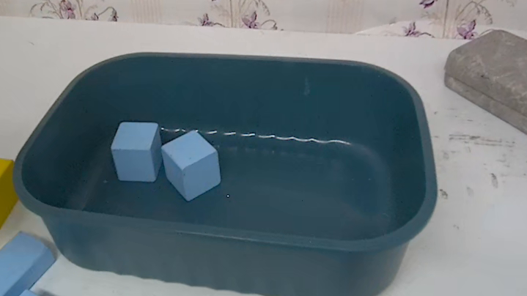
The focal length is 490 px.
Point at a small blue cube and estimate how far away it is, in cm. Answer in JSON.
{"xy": [192, 158], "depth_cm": 35.2}
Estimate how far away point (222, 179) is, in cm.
37.5
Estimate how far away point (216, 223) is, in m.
0.34
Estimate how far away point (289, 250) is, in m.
0.26
